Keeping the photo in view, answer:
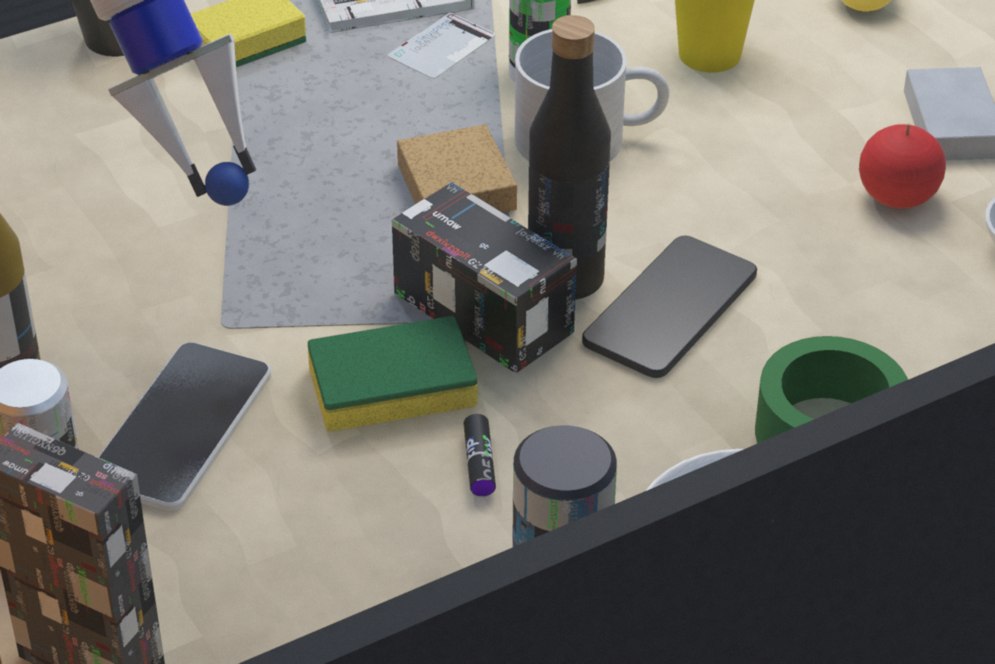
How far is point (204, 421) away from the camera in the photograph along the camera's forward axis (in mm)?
1617

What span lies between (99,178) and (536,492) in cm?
59.3

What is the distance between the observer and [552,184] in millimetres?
1656

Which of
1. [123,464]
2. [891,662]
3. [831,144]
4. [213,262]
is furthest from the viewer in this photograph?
[831,144]

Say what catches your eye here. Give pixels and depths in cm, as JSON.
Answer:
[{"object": "card", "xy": [441, 45], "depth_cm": 197.4}, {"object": "box", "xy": [954, 110], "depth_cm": 187.0}]

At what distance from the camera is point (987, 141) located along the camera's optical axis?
1.85 metres

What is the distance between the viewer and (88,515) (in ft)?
4.32

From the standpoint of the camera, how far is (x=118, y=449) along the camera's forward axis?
159.6 centimetres

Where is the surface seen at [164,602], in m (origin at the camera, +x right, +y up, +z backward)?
(-0.222, -0.180, -1.501)

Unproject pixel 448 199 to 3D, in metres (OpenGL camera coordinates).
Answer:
(-0.037, 0.100, -1.698)

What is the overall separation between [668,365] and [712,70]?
1.257 feet

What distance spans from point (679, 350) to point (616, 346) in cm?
4.7

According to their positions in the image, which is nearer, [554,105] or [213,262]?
[554,105]

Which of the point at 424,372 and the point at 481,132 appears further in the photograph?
the point at 481,132

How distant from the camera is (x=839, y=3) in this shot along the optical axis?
6.655ft

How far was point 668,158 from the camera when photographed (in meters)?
1.86

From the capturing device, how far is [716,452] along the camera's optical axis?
5.176 ft

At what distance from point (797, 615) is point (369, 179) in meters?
0.71
